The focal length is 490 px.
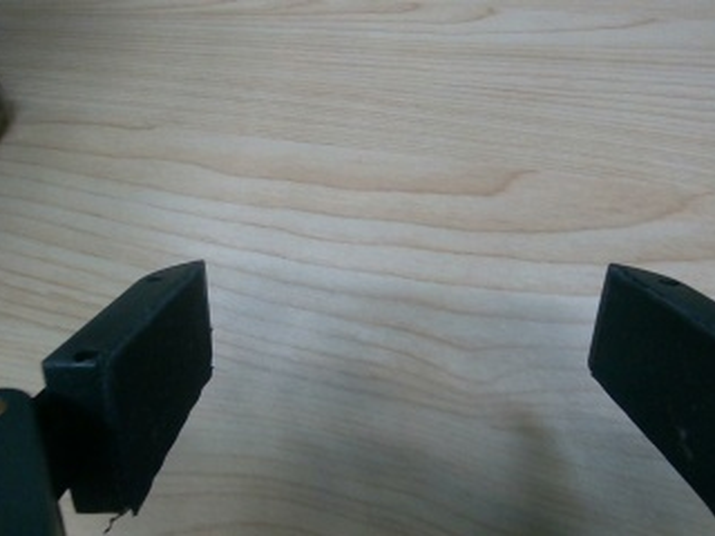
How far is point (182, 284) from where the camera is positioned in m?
0.08

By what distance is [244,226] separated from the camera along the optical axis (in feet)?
0.50

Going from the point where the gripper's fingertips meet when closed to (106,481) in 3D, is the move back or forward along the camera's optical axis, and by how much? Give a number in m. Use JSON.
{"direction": "back", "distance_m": 0.048}

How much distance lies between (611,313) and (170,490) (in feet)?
0.34

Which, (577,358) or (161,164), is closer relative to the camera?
(577,358)

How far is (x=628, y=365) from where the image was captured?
0.282 ft

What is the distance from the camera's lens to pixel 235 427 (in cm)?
11.9

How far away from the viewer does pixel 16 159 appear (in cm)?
17.6

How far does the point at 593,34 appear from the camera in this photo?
199mm

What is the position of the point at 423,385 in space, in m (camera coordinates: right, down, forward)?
(0.017, 0.029, 0.122)

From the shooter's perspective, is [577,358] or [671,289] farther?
[577,358]

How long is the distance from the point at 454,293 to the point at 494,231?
2.6cm

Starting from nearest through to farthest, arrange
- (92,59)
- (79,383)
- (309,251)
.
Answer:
(79,383) → (309,251) → (92,59)

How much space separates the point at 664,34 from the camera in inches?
7.71

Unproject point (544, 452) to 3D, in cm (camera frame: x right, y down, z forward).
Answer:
(4.3, 4.3, 11.2)

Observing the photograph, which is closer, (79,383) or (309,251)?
(79,383)

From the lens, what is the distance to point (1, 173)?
0.567ft

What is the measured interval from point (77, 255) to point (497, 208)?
0.432ft

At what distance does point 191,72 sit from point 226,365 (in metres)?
0.13

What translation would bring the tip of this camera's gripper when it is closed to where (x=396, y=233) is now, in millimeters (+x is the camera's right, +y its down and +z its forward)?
(4, -17, 36)

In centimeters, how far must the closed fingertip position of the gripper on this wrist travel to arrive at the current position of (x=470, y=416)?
3.6

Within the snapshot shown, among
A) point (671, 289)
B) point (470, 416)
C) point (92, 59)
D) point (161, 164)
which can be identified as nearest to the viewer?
point (671, 289)

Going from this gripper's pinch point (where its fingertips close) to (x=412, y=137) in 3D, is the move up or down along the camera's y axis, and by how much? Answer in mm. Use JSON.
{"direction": "up", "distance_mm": 52}

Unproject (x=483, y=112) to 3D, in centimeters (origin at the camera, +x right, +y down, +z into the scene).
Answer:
(4.6, -5.6, 17.6)

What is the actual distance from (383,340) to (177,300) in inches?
2.47

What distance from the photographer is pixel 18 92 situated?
0.651ft
